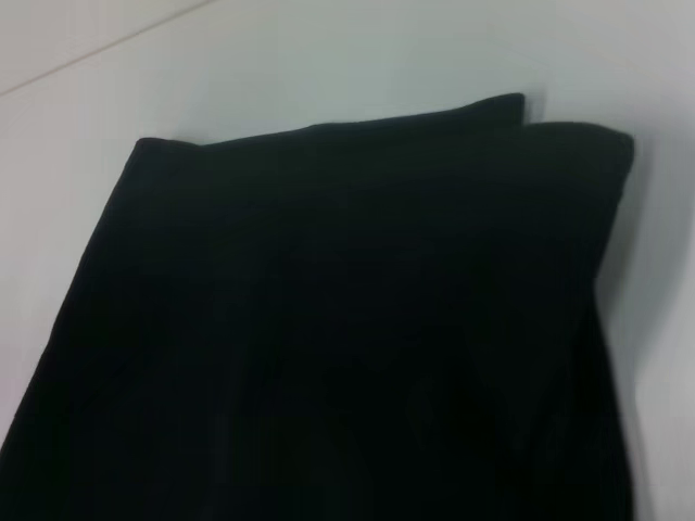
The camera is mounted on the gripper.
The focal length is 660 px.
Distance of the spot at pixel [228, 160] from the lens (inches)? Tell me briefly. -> Roughly 13.6 inches from the viewpoint.
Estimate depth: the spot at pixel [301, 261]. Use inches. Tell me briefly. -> Around 11.1 inches.
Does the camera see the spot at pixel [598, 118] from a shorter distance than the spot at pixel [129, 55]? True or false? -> True
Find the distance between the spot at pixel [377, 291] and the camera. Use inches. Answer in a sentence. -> Its depth is about 10.1 inches.
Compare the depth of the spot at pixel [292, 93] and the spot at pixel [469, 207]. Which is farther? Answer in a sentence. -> The spot at pixel [292, 93] lies farther out.
